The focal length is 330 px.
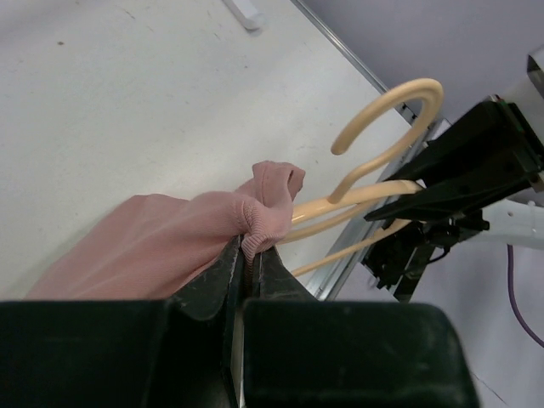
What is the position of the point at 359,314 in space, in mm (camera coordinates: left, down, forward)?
(-10, 11, 34)

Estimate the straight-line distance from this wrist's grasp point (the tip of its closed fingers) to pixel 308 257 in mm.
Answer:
372

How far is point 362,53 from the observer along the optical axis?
2.286 feet

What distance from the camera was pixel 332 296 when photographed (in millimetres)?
509

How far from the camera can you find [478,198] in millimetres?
266

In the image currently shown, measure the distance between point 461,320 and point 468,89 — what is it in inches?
17.15

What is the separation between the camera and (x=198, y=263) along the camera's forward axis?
0.573 ft

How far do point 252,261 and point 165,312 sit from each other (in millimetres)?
81

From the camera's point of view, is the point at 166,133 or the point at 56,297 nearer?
the point at 56,297

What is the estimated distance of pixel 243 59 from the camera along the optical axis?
1.830 ft

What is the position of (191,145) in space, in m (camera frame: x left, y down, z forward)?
(0.107, -0.089, 0.484)

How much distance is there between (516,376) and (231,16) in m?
0.829

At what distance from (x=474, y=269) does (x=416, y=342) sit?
2.404ft

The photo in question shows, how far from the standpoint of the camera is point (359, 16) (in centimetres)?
64.9

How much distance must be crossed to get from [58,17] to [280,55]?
34.2cm

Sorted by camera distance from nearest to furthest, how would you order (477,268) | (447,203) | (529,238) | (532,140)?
(532,140), (447,203), (529,238), (477,268)

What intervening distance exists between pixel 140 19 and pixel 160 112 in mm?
157

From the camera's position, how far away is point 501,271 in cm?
66.8

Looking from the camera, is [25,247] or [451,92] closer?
[25,247]

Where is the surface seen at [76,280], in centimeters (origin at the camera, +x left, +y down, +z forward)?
(20.4, 7.9, 35.6)

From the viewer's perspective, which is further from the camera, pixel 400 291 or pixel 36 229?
pixel 400 291

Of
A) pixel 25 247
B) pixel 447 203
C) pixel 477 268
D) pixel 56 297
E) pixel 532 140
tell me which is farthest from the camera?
pixel 477 268

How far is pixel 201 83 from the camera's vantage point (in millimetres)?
516

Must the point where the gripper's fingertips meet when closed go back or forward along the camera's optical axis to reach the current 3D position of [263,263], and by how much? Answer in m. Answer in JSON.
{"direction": "back", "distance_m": 0.040}

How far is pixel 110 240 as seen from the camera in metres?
0.399

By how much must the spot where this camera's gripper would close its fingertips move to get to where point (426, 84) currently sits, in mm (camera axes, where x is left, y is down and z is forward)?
(-83, -76, 10)

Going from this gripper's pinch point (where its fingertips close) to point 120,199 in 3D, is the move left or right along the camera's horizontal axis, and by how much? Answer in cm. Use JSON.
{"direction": "left", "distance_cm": 18.2}
